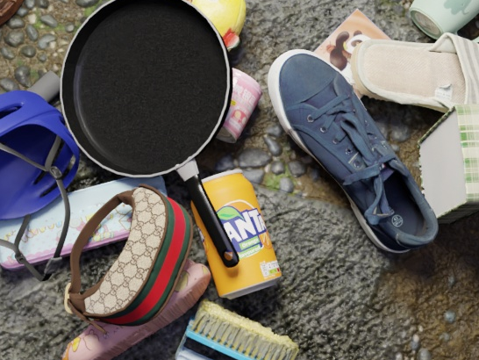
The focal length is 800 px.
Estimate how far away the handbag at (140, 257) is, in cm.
90.0
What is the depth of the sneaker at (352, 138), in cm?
96.8
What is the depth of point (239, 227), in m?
0.932
